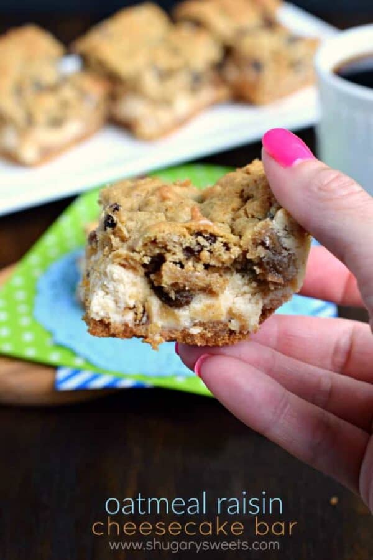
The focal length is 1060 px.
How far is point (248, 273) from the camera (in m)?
0.294
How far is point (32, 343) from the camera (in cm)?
37.5
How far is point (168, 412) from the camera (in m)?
0.360
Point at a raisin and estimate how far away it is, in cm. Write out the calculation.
Position in the image: (175, 300)
Opposite edges: (153, 290), (191, 300)
Size in pixels = √((191 - 153)² + (300 - 290)²) = 39 px
True size ≈ 1.1 cm
Depth = focal length · true size / size in pixels = 1060 · 1.1 / 39 = 29.9 cm
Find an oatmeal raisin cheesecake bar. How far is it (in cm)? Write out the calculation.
Position in the image: (191, 259)
Opposite edges: (83, 281), (309, 236)
Size in pixels = √((309 - 83)² + (281 - 236)²) = 230 px
True size ≈ 6.3 cm
Depth = focal length · true size / size in pixels = 1060 · 6.3 / 230 = 29.0 cm
